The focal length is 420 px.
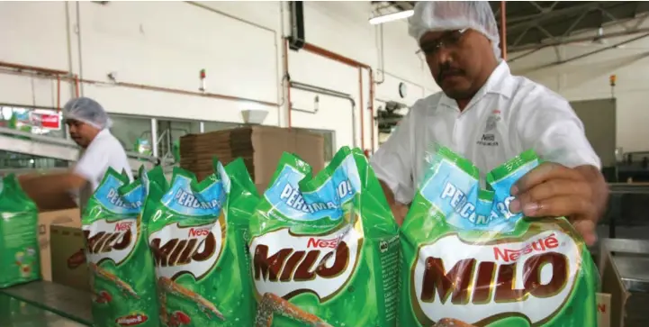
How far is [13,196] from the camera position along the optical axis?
1141 millimetres

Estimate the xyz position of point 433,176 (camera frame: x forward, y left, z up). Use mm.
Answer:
(512, -132, -15)

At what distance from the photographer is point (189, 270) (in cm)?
62

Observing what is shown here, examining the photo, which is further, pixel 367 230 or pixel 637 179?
pixel 637 179

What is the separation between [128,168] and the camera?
7.50 ft

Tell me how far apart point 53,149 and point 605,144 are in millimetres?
7479

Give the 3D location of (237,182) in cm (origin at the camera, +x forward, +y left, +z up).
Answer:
(65, 13, -3)

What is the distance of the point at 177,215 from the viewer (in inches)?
26.7

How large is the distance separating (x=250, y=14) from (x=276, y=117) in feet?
3.84

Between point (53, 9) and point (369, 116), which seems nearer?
point (53, 9)

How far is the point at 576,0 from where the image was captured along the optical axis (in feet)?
22.9

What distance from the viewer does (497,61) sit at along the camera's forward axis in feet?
4.41

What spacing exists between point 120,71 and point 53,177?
199 centimetres

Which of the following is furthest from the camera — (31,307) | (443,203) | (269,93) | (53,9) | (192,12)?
(269,93)

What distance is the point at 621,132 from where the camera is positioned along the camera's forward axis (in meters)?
8.43

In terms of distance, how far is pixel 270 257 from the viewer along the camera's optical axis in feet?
1.78

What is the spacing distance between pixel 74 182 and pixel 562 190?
69.8 inches

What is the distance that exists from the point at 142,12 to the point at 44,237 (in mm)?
2820

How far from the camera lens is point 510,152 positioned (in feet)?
3.80

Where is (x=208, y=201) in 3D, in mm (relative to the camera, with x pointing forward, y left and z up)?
(674, 185, -60)

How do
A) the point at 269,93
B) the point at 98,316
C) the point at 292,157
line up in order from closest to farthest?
the point at 292,157
the point at 98,316
the point at 269,93

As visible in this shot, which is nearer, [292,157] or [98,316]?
[292,157]

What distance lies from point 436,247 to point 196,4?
13.4 ft
